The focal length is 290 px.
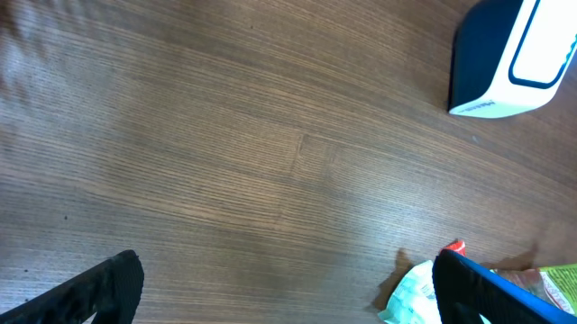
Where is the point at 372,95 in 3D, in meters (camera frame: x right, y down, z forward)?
(0.085, -0.069, 0.300)

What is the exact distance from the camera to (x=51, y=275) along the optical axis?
0.719 feet

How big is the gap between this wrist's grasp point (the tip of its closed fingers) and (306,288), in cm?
21.1

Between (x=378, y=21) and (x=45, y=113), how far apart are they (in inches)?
11.96

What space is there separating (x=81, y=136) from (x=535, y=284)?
0.499m

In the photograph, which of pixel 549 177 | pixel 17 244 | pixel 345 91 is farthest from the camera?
pixel 549 177

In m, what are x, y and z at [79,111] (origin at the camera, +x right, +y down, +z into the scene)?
(-0.159, -0.040, 0.220)

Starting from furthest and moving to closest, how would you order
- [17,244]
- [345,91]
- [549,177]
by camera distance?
[549,177], [345,91], [17,244]

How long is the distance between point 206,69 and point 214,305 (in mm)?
207

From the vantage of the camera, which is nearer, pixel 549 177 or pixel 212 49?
pixel 212 49

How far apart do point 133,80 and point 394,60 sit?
24.9 centimetres

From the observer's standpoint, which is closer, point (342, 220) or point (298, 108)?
point (298, 108)

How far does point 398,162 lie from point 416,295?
0.462ft

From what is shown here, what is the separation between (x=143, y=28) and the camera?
0.759 feet

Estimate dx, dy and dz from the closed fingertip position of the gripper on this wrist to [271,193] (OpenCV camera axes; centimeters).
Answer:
(-1.6, -0.6, 17.5)

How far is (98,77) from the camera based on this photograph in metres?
0.223

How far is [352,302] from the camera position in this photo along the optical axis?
0.995ft

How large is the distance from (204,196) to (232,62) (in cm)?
11.9

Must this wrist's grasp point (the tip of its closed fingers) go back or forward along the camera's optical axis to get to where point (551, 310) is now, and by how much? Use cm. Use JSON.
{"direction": "back", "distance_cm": 3.6}

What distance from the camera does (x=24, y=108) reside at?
209 millimetres

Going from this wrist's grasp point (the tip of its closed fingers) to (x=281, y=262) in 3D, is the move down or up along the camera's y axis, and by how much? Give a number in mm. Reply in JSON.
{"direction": "down", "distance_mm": 60}

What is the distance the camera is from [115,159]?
229 millimetres

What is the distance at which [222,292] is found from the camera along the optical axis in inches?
10.26

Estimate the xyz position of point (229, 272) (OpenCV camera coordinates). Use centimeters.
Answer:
(-5.4, 9.8, 26.2)

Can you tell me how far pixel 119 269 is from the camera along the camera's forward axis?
0.273 feet

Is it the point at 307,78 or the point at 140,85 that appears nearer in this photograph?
the point at 140,85

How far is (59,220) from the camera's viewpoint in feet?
0.719
